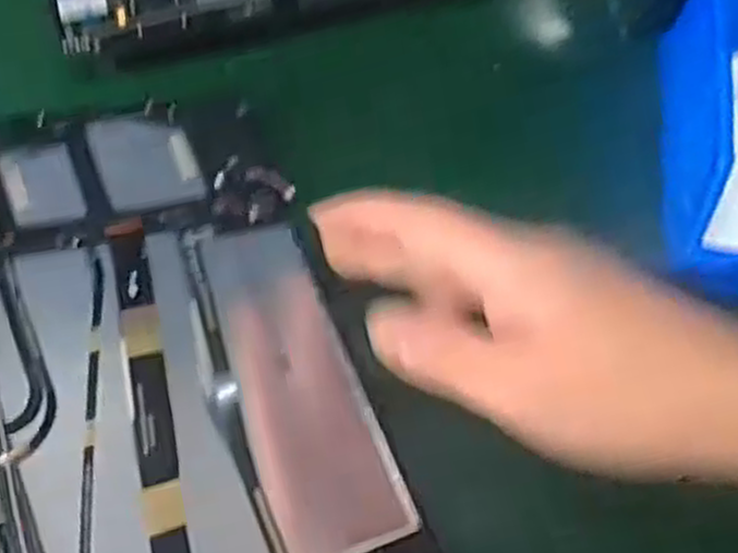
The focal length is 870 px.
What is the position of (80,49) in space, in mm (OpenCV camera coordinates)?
(-135, -106, 390)

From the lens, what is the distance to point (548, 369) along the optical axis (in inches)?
10.50

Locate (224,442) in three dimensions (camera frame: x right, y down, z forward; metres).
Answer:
(-0.052, 0.059, 0.301)

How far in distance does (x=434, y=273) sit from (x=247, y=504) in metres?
0.102

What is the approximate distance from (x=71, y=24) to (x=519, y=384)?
0.267 metres

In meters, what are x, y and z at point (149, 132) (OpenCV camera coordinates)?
(-0.091, -0.059, 0.348)

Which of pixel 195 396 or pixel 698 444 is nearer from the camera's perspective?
pixel 698 444

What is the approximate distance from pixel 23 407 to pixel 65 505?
0.116 ft

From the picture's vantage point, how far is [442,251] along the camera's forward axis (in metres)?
0.286

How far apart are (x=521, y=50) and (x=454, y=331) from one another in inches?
8.11

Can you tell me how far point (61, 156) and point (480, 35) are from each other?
21.6 centimetres

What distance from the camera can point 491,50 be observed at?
0.433 meters

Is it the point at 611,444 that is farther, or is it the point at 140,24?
the point at 140,24

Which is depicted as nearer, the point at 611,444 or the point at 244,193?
the point at 611,444

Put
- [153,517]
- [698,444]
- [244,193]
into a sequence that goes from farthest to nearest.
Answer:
[244,193]
[153,517]
[698,444]

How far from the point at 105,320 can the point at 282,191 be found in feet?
0.329

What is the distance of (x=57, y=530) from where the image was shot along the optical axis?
26.0 cm

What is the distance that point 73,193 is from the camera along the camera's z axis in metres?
0.317

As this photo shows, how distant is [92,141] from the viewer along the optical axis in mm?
332

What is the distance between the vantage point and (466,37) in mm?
434

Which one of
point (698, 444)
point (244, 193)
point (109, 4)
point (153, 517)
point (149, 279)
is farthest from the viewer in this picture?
point (109, 4)

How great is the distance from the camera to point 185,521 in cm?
28.4

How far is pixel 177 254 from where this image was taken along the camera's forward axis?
326 millimetres
